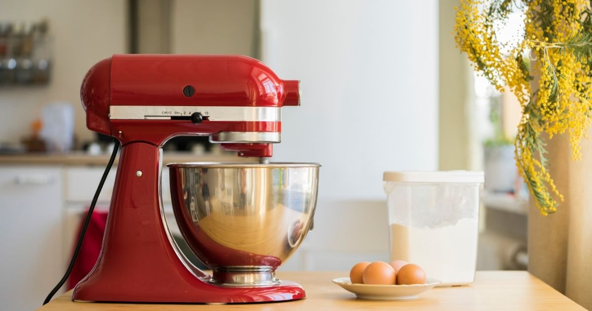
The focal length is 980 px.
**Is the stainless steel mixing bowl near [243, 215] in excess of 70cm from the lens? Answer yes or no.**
yes

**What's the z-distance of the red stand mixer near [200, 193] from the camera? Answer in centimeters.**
138cm

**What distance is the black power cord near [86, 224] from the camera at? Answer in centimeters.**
147cm

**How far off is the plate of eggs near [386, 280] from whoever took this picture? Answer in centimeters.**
139cm

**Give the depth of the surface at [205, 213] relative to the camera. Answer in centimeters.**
138cm

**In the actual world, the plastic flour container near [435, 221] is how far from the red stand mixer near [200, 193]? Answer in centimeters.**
38cm

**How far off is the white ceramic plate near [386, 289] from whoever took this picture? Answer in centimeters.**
138cm

